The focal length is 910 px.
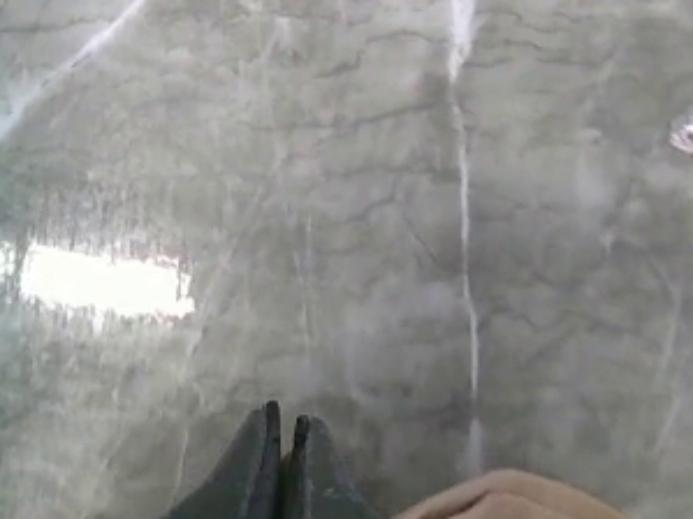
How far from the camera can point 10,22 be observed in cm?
20.0

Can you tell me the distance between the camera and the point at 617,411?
214 millimetres

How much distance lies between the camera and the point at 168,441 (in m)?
0.20

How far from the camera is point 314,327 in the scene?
20.6 centimetres

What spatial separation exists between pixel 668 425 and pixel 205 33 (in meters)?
0.14

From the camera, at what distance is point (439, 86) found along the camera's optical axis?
21.1 cm

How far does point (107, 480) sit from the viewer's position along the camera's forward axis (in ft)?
0.66

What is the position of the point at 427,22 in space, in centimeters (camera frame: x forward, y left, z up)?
(21.1, -1.8, 5.4)

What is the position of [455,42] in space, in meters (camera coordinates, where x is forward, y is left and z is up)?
(0.211, -0.025, 0.049)

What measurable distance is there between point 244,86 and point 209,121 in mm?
11

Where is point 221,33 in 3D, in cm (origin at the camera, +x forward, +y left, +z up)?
(20.5, 2.8, 5.0)

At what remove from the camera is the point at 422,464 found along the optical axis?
20.8 centimetres

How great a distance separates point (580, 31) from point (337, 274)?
0.08 metres

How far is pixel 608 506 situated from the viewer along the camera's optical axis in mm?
211

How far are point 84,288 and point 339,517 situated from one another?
12.1 cm

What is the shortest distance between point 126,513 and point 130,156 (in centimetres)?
8.0

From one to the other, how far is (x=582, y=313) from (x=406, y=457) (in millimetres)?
53

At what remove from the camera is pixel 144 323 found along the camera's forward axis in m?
0.20
